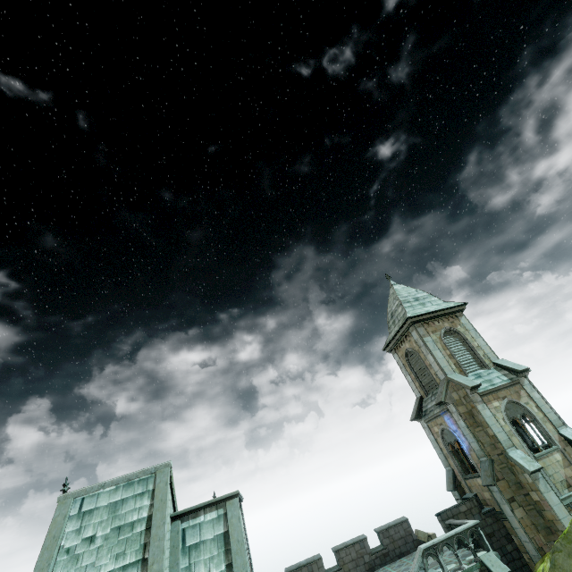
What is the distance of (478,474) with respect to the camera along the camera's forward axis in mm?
18031

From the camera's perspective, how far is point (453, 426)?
64.0 ft

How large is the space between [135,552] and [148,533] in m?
0.78

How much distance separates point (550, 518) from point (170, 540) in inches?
774

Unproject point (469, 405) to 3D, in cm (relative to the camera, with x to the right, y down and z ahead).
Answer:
(1205, 783, 1877)

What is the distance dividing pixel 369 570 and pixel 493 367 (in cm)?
1570

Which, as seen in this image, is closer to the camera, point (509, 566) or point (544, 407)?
point (509, 566)

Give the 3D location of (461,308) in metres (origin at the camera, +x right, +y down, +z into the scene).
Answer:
(14.63, 1.90, 23.83)

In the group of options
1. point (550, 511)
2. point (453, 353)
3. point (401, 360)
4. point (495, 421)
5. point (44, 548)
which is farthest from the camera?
point (401, 360)

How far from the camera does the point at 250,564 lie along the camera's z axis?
19.6 m

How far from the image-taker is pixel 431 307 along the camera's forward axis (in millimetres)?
23984

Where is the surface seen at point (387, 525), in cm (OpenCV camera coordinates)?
(691, 1629, 1948)

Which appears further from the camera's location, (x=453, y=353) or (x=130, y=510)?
(x=453, y=353)

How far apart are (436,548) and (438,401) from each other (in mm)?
7931

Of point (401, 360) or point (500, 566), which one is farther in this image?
point (401, 360)

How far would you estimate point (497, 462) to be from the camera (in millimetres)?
17047

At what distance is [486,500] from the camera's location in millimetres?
17922

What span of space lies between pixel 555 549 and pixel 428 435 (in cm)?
1763

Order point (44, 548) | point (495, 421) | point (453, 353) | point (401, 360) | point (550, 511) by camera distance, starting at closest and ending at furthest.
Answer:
point (44, 548) < point (550, 511) < point (495, 421) < point (453, 353) < point (401, 360)

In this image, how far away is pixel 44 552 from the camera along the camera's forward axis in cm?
1301

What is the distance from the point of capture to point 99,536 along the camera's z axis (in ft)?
44.6

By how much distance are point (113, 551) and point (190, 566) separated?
3565 mm

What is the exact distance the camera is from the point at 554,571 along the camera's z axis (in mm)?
6258
